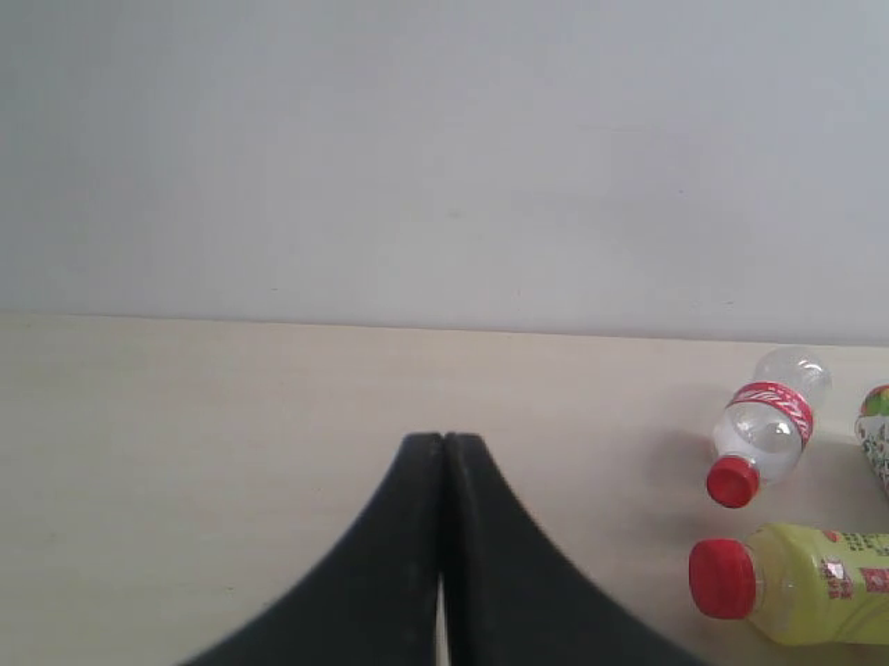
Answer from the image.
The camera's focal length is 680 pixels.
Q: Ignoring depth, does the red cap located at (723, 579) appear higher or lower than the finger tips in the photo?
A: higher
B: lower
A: B
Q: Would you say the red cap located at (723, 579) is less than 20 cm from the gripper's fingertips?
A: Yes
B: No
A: B
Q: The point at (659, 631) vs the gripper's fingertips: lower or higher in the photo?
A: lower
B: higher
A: A
